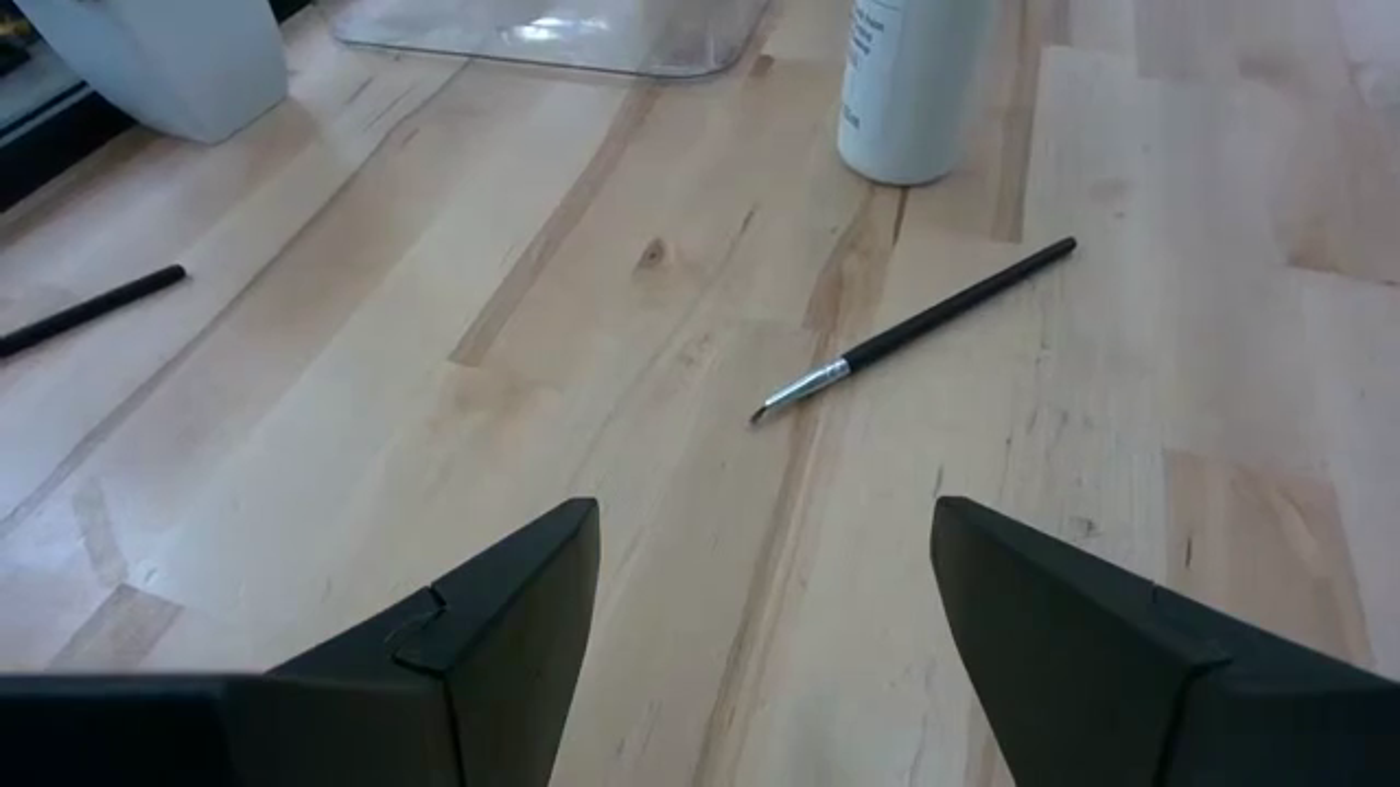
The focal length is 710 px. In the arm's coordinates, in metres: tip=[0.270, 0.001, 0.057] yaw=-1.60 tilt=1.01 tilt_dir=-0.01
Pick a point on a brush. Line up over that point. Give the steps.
Brush: at (915, 331)
Where the gripper would land: (761, 667)
Offset right in the image ≈ 0.053 m
Offset up in the image ≈ 0.103 m
Image right, in the arm's axes = (cos(yaw), sin(yaw)) = (cos(-1.60), sin(-1.60)) = (-0.029, -1.000)
Image up, in the arm's axes = (-sin(yaw), cos(yaw)) = (1.000, -0.029)
Move = offset right · image right + offset up · image up = 0.053 · (-0.029, -1.000) + 0.103 · (1.000, -0.029) = (0.101, -0.056) m
Target = tip + move = (0.270, 0.001) + (0.101, -0.056) = (0.371, -0.055) m
Length of the move = √(0.101² + (-0.056)²) = 0.115 m
Already lined up (within 0.02 m)? 0.115 ≥ 0.02, so no
